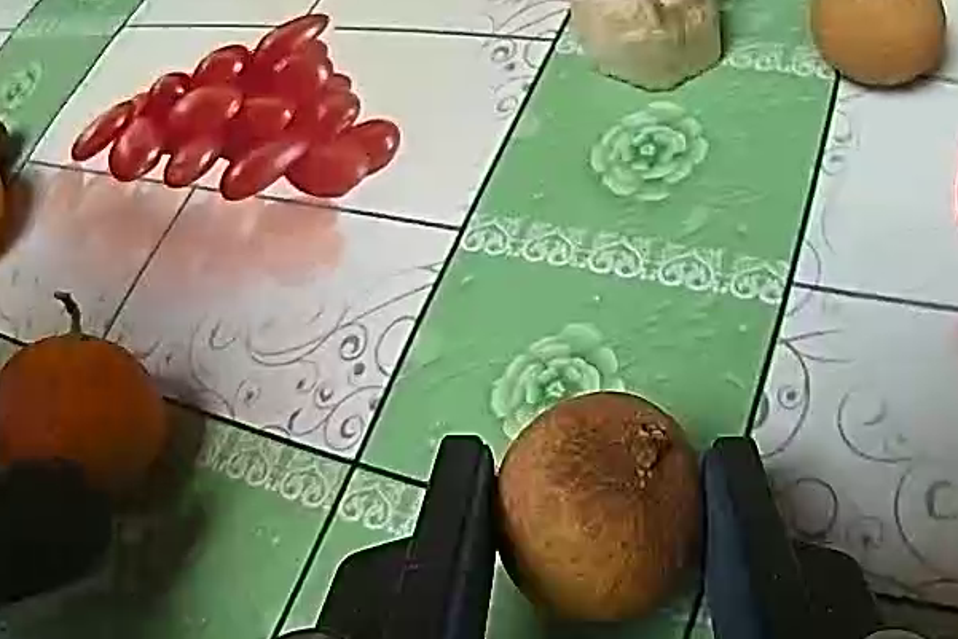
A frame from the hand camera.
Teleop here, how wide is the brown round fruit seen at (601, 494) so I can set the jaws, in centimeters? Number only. 2.4
